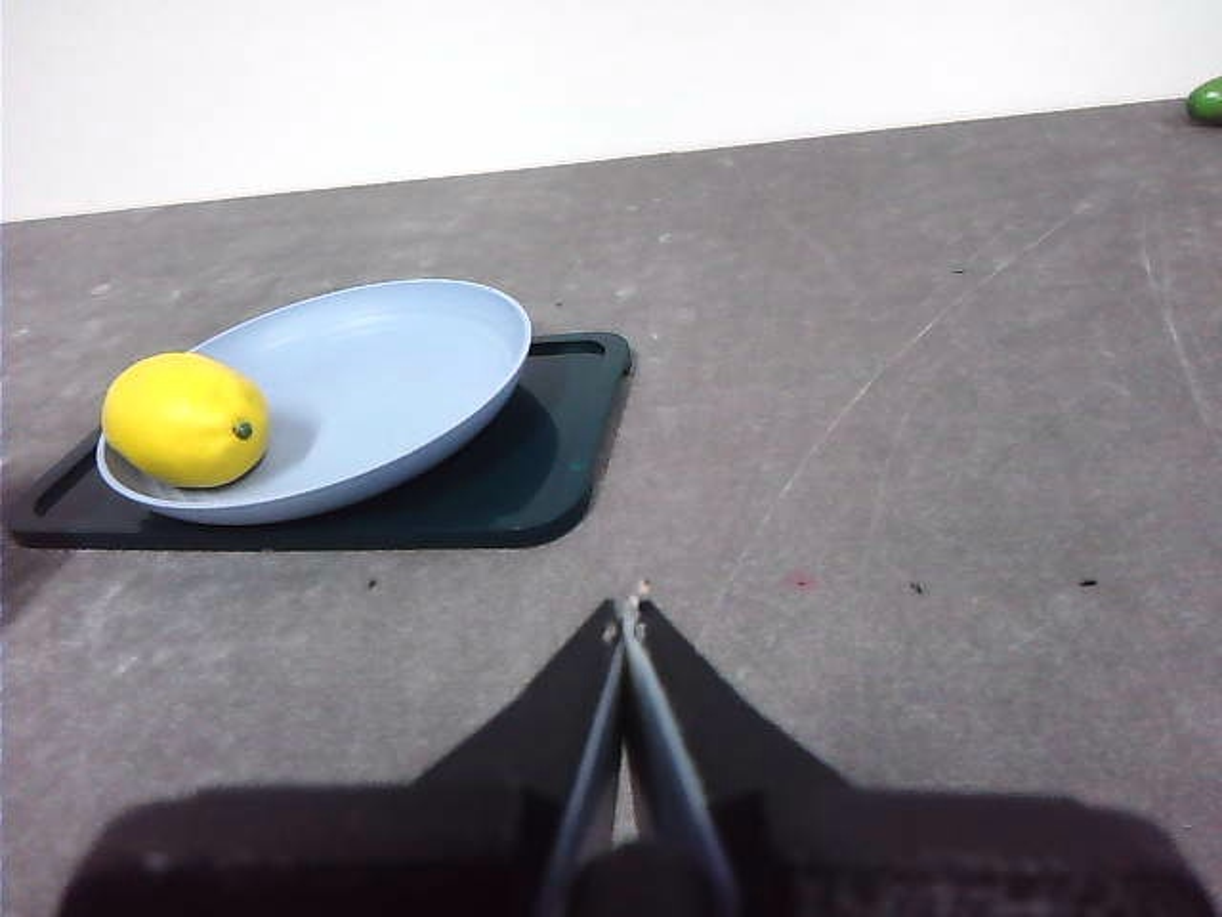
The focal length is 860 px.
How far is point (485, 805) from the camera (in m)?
0.057
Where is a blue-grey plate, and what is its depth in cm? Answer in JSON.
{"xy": [384, 373], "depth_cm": 44.6}
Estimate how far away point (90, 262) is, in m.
0.714
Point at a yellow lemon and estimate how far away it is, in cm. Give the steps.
Pixel: (184, 419)
Edge pixels: (157, 480), (216, 362)
Span in the image = sqrt((216 - 157)^2 + (480 - 362)^2) = 132 px
Actual span: about 5.5 cm
Depth = focal length * actual span / span in the image = 860 * 5.5 / 132 = 35.8 cm
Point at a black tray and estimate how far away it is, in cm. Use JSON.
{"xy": [545, 469], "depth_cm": 36.6}
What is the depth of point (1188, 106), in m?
0.623
